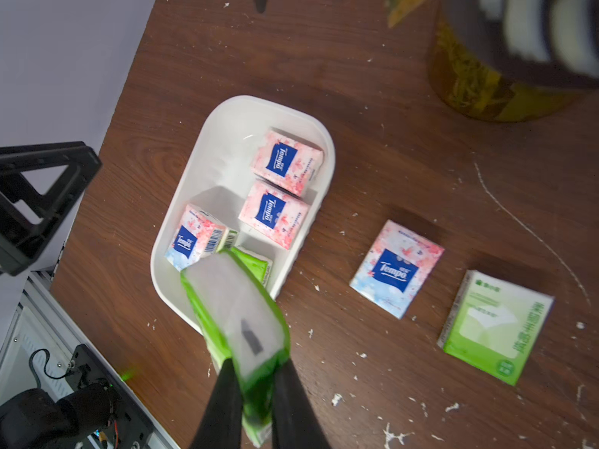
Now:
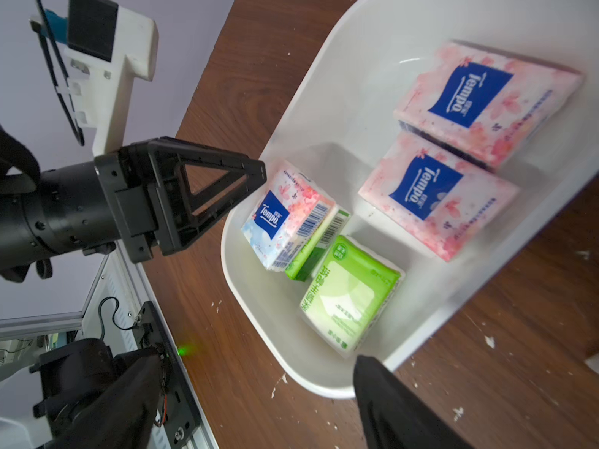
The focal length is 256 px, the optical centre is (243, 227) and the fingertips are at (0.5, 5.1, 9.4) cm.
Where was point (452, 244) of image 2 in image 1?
[288, 239]
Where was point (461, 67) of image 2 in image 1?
[276, 144]
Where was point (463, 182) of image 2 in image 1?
[286, 206]
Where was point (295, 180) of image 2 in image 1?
[197, 216]
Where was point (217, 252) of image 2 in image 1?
[147, 280]
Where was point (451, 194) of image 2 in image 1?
[282, 213]
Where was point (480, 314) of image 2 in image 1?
[310, 274]
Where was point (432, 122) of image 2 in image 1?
[268, 174]
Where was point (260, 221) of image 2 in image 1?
[178, 247]
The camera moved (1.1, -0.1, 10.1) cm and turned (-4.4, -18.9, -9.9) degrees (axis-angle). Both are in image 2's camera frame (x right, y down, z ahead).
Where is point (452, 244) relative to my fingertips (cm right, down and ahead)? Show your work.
In image 1: (288, 239)
Lens distortion: small
Corrected for the turn = (288, 239) rotated by (4.4, 18.9, 9.9) degrees = (382, 236)
Parallax in x = 382 - 452 = -70 px
Pixels from centre = 382 - 243 = 139 px
Depth = (focal length × move right - pixels from centre × move ahead) / parallax = (256 × 1.1 - 139 × 10.1) / (-70) = (281.6 - 1403.9) / (-70) = -1122.3 / (-70) = 16.0 cm
Right of the camera = (x - centre x) × depth / focal length = (452 - 243) × 16.0 / 256 = 13.1 cm
Down from the camera = (y - centre y) × depth / focal length = (244 - 227) × 16.0 / 256 = 1.1 cm
Offset = (right, down, depth) - fingertips = (13.1, 1.1, 16.0) - (0.5, 5.1, 9.4) = (12.6, -4.0, 6.6) cm
Between the fingers? no
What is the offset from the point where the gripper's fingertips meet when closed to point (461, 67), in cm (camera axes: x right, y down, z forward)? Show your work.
In image 1: (276, 144)
Lens distortion: small
Corrected for the turn = (276, 144) rotated by (4.4, 18.9, 9.9) degrees = (390, 126)
Parallax in x = 390 - 461 = -71 px
Pixels from centre = 390 - 243 = 147 px
Depth = (focal length × move right - pixels from centre × move ahead) / parallax = (256 × 1.1 - 147 × 10.1) / (-71) = (281.6 - 1484.7) / (-71) = -1203.1 / (-71) = 16.9 cm
Right of the camera ≈ 14.4 cm
Down from the camera ≈ -9.9 cm
Offset = (right, down, depth) - fingertips = (14.4, -9.9, 16.9) - (0.5, 5.1, 9.4) = (13.9, -15.0, 7.5) cm
Between the fingers? no
